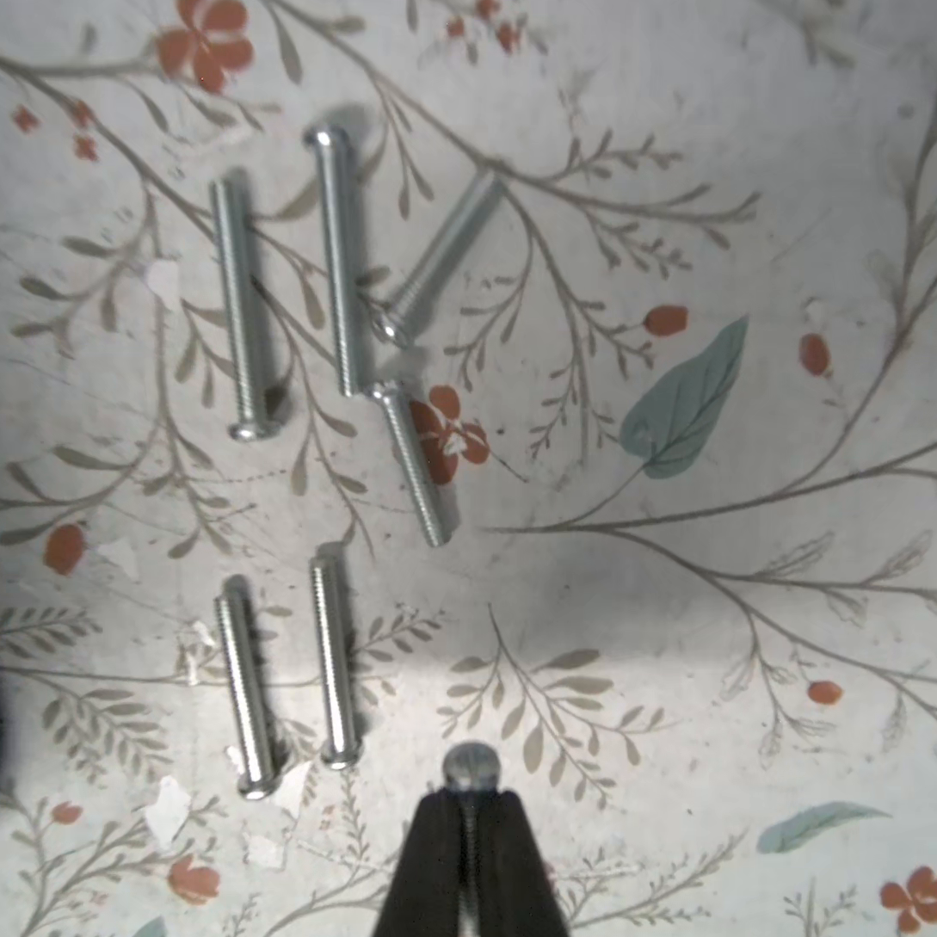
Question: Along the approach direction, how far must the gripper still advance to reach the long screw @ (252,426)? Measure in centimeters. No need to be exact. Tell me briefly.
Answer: 4 centimeters more.

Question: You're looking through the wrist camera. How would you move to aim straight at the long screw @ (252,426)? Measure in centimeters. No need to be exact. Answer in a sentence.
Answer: Slide 4 centimeters to the left and 5 centimeters up.

